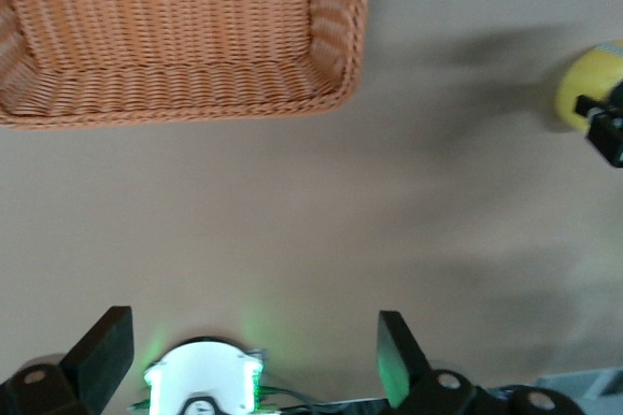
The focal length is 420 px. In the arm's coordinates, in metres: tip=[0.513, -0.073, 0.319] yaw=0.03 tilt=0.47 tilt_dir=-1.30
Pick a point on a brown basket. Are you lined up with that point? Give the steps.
Brown basket: pixel (81, 19)
Going straight down, the gripper lands at: (233, 93)
Offset right in the image: about -0.135 m
Offset up in the image: about 0.068 m
Image right, in the arm's axes = (cos(yaw), sin(yaw)) = (cos(0.03), sin(0.03)) = (1.000, 0.030)
Image up, in the arm's axes = (-sin(yaw), cos(yaw)) = (-0.030, 1.000)
Move = offset right * image right + offset up * image up = -0.135 * (1.000, 0.030) + 0.068 * (-0.030, 1.000) = (-0.137, 0.064) m
New position = tip + move = (0.513, -0.073) + (-0.137, 0.064) = (0.376, -0.009) m
Length of the move = sqrt((-0.137)^2 + 0.064^2) = 0.151 m
Lined up (within 0.02 m)? 0.151 >= 0.02, so no
